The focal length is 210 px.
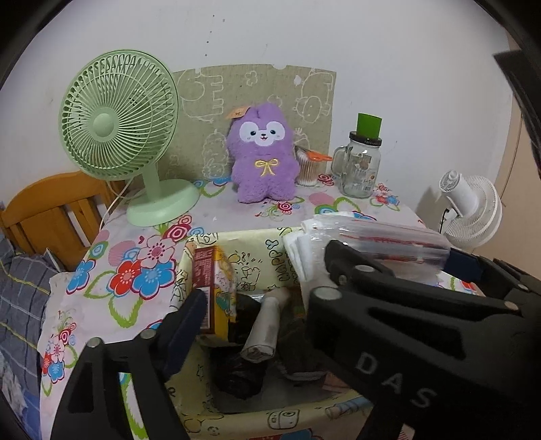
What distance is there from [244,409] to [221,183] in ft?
1.474

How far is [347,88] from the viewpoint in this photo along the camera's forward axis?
1.298ft

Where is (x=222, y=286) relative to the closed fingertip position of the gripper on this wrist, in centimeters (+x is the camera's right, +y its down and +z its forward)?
(-3.7, 0.2, 1.8)

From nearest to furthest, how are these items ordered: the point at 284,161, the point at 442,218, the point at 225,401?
the point at 225,401 < the point at 284,161 < the point at 442,218

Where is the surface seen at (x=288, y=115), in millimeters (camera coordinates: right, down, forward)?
(39, -286, 434)

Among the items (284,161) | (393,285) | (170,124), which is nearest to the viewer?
(393,285)

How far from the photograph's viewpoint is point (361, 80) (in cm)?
38.0

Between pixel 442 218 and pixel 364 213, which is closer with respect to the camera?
pixel 364 213

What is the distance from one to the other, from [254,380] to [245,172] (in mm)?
340

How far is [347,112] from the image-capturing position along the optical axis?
438 mm

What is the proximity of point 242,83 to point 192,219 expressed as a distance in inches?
12.54

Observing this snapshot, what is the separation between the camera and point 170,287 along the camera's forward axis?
0.247m

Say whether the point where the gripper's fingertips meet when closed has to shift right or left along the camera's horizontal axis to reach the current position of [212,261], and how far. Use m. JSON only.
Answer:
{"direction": "left", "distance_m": 0.045}

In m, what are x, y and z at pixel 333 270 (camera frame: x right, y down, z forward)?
(0.028, 0.016, 0.090)

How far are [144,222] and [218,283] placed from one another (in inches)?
11.56

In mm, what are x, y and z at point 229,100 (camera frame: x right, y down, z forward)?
(-98, -307, 389)

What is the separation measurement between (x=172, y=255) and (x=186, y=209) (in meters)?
0.123

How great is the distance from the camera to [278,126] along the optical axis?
383 millimetres

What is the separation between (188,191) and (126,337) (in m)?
0.312

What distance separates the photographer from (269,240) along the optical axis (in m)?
0.184

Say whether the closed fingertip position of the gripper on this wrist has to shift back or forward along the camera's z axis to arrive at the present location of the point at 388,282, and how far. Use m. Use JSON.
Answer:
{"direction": "back", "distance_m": 0.070}

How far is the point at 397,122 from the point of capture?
0.458 m

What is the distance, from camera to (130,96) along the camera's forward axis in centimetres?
17.6

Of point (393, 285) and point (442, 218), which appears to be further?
point (442, 218)

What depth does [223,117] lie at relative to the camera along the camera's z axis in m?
0.414

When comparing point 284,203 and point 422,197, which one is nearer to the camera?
point 284,203

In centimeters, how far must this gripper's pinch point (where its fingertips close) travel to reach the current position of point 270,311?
5.1
